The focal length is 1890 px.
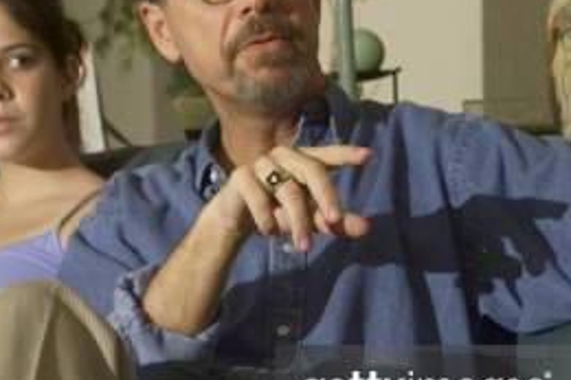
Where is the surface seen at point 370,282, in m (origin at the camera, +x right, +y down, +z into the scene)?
(0.09, 0.09, 1.91)

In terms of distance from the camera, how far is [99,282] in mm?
2043

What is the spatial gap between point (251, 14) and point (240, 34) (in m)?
0.02

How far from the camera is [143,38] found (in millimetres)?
5570

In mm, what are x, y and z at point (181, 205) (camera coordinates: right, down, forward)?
(-113, 17, 2049)

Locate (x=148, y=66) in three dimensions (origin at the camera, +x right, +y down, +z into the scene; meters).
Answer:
(-0.41, -0.37, 5.66)

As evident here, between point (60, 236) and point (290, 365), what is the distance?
21.3 inches

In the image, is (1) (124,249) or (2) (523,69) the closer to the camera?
(1) (124,249)

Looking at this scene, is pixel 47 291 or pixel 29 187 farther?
pixel 29 187

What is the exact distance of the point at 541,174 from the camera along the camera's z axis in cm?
186

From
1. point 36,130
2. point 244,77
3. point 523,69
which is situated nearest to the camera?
point 244,77

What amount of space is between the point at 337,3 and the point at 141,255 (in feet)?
1.89

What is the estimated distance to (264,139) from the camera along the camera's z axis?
6.65 ft

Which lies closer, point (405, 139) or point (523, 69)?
point (405, 139)

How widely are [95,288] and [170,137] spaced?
3592 millimetres

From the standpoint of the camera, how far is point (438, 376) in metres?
1.88

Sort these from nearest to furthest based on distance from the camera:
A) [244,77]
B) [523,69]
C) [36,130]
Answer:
[244,77] → [36,130] → [523,69]

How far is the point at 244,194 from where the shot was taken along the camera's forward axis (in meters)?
1.72

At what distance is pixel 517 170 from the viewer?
188 centimetres

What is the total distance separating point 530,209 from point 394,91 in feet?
3.03

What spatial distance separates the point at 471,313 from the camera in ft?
6.34

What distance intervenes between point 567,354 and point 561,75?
1.90 ft

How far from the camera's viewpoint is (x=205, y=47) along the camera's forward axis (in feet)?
6.53
